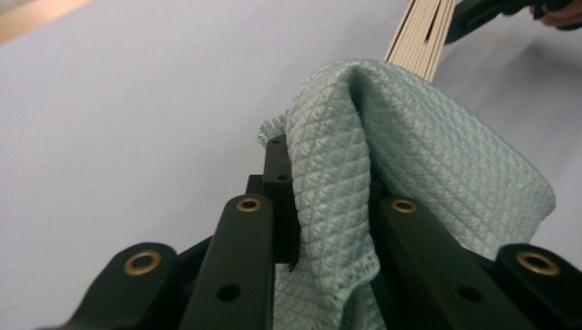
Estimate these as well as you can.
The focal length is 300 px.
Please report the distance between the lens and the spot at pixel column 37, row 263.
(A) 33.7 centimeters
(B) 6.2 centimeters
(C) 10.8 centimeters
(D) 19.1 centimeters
(D)
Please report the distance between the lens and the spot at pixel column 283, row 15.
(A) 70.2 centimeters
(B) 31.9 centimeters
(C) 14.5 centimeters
(B)
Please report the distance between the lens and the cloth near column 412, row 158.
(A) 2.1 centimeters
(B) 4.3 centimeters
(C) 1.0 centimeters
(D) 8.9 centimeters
(D)
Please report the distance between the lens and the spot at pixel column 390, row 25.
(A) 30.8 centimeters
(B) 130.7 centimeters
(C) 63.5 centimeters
(A)
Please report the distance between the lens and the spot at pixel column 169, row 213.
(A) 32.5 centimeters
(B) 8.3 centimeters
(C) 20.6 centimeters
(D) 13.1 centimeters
(C)
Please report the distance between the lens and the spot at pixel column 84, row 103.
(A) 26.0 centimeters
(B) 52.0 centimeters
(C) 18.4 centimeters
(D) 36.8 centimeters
(A)
